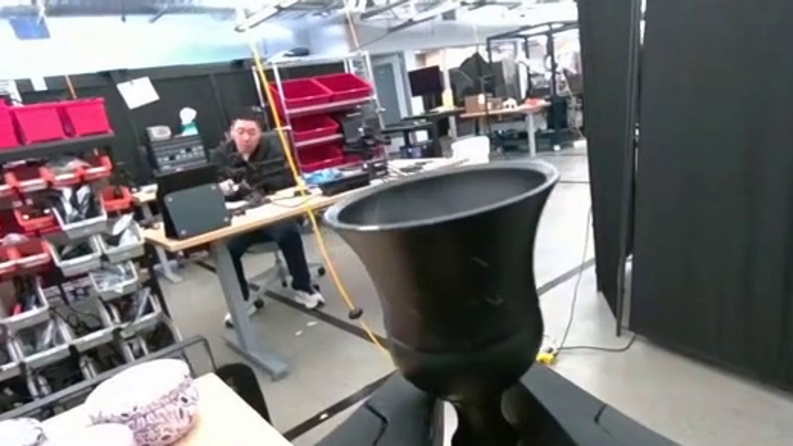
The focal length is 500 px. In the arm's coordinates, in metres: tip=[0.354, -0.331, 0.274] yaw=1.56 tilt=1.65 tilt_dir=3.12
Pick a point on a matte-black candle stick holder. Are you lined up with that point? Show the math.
Matte-black candle stick holder: pixel (445, 275)
Going straight down, the gripper lands at: (463, 359)
Error right in the image ≈ -0.002 m
Error up in the image ≈ -0.035 m (as if seen from straight overhead; perspective puts the point's pixel above the landing spot)
Image right, in the arm's axes = (cos(yaw), sin(yaw)) = (cos(1.56), sin(1.56)) = (0.011, 1.000)
Image up, in the arm's axes = (-sin(yaw), cos(yaw)) = (-1.000, 0.011)
Move = error right * image right + error up * image up = -0.002 * (0.011, 1.000) + (-0.035) * (-1.000, 0.011) = (0.035, -0.002) m
New position = tip + move = (0.354, -0.331) + (0.035, -0.002) = (0.389, -0.333) m
Length of the move = sqrt(0.035^2 + (-0.002)^2) = 0.035 m
Lined up (within 0.02 m)? 0.035 >= 0.02, so no
